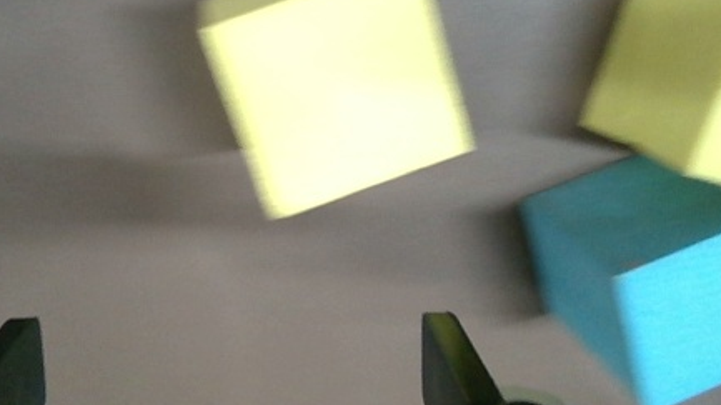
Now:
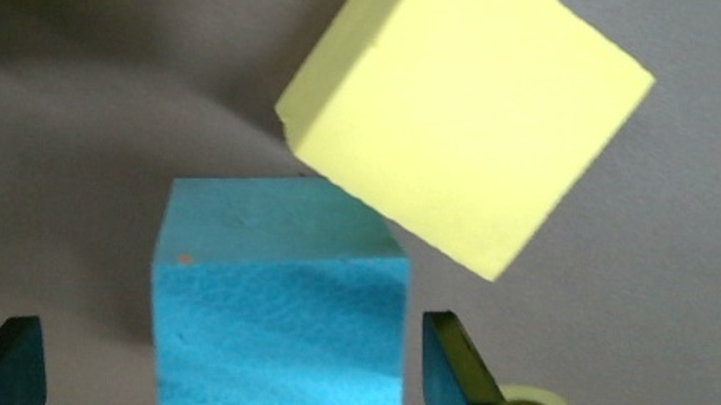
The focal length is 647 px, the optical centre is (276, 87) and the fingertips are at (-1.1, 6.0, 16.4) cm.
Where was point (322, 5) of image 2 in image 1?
[589, 34]
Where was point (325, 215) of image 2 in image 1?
[669, 195]
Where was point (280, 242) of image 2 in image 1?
[670, 228]
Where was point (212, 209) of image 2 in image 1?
[584, 215]
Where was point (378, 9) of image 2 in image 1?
[703, 50]
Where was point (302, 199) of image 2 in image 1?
[633, 185]
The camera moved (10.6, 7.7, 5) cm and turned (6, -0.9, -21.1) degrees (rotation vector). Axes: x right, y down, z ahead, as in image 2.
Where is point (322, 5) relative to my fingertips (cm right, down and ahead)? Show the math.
Same point in image 1: (589, 34)
Lens distortion: small
Without the rotation = (589, 34) rotated by (-6, 0.9, 21.1) degrees = (589, 220)
Disparity in x = 589 - 322 = 267 px
Pixels from centre = 589 - 276 = 313 px
Depth = (focal length * move right - pixels from centre * move ahead) / disparity = (647 * 10.6 - 313 * 5) / 267 = (6858.2 - 1565) / 267 = 5293.2 / 267 = 19.8 cm
Right of the camera = (x - centre x) * depth / focal length = (322 - 276) * 19.8 / 647 = 1.4 cm
Down from the camera = (y - centre y) * depth / focal length = (5 - 87) * 19.8 / 647 = -2.5 cm
From the fingertips = (right, down, depth) - fingertips = (1.4, -2.5, 19.8) - (-1.1, 6.0, 16.4) = (2.5, -8.5, 3.4) cm
If I closed now, would that point be between the fingertips? no
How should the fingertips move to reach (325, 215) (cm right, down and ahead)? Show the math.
Same point in image 1: (669, 195)
Lens distortion: small
Without the rotation = (669, 195) rotated by (-6, 0.9, 21.1) degrees = (616, 410)
Disparity in x = 616 - 325 = 291 px
Pixels from centre = 616 - 276 = 340 px
Depth = (focal length * move right - pixels from centre * move ahead) / disparity = (647 * 10.6 - 340 * 5) / 291 = (6858.2 - 1700) / 291 = 5158.2 / 291 = 17.7 cm
Right of the camera = (x - centre x) * depth / focal length = (325 - 276) * 17.7 / 647 = 1.3 cm
Down from the camera = (y - centre y) * depth / focal length = (215 - 87) * 17.7 / 647 = 3.5 cm
From the fingertips = (right, down, depth) - fingertips = (1.3, 3.5, 17.7) - (-1.1, 6.0, 16.4) = (2.4, -2.5, 1.3) cm
If I closed now, would that point be between the fingertips? no
